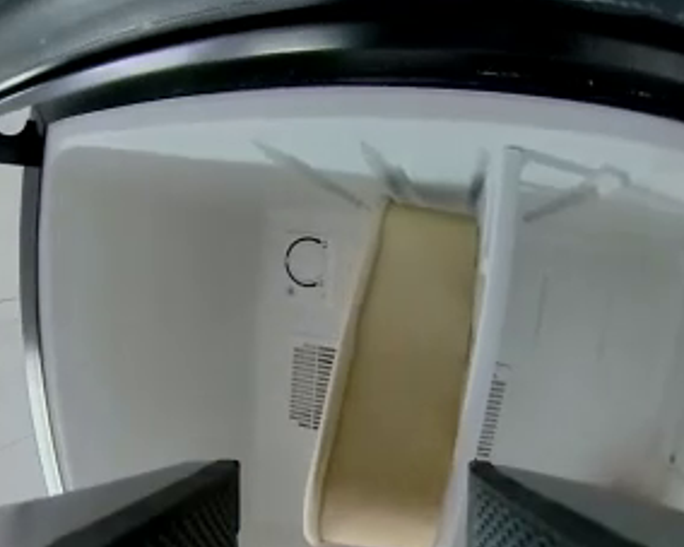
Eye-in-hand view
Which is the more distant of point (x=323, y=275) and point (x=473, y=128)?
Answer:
Point (x=323, y=275).
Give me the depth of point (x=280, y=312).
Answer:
Roughly 33.3 centimeters.
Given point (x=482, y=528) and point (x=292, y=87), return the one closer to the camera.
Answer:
Point (x=482, y=528).
